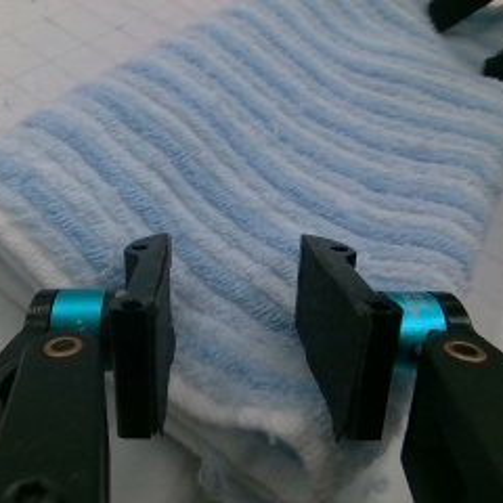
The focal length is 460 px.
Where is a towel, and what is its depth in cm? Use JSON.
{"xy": [309, 120], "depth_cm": 15.8}
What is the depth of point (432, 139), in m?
0.155
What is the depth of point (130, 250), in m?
0.089
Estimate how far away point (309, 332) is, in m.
0.091
